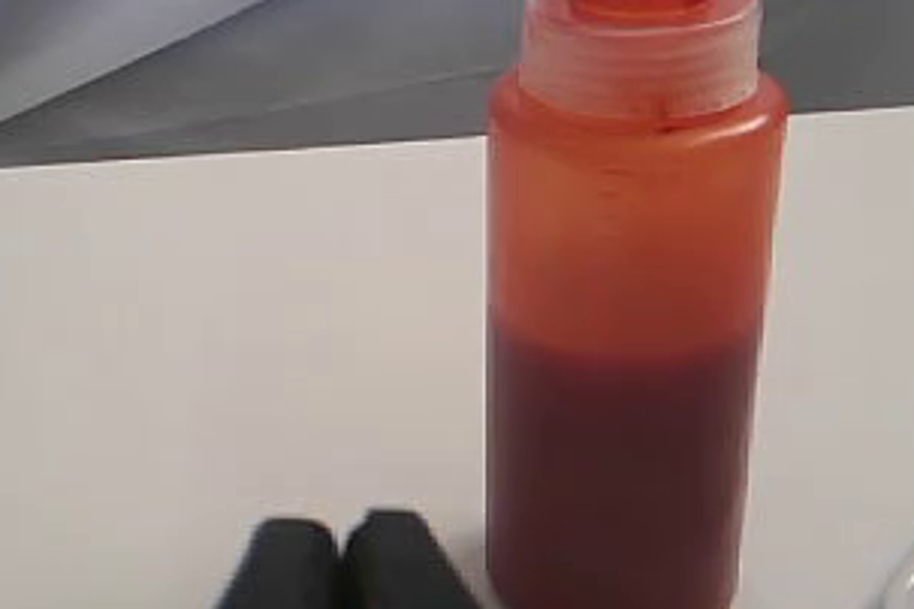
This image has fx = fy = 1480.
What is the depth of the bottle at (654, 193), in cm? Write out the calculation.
Actual span ≈ 6.8 cm
Edge pixels: (488, 176), (776, 206)
Span in pixels = √((776 - 488)² + (206 - 176)²) = 290 px
Depth = focal length × actual span / span in pixels = 1480 × 6.8 / 290 = 34.7 cm
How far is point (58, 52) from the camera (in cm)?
122.5
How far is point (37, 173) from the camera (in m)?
0.705
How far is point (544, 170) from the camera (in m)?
0.338
